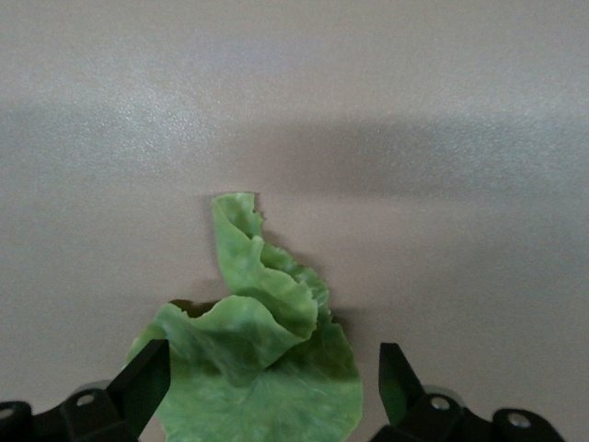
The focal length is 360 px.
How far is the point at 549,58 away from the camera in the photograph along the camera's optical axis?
138 mm

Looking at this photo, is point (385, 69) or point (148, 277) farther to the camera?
point (148, 277)

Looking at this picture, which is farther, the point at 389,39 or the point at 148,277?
the point at 148,277

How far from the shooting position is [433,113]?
14.3 cm

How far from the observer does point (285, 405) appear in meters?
0.169

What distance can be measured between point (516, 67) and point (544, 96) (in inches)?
0.65

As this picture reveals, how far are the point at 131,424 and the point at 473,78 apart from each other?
17.7 centimetres

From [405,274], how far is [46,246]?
0.159 m

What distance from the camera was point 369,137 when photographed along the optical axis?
5.71 inches

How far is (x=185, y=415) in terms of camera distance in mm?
167

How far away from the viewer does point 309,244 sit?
15.5 cm

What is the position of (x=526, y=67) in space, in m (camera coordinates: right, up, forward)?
(0.090, 0.062, 0.139)

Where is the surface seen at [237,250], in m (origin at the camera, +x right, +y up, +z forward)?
(-0.024, -0.010, 0.145)

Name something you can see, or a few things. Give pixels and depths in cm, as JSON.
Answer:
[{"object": "ruffled leaf", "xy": [262, 369], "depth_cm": 15.9}]

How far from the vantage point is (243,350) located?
150mm

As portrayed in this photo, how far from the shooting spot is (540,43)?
137 millimetres

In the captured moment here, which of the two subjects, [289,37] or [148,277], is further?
[148,277]

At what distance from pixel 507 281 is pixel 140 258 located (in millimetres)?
164
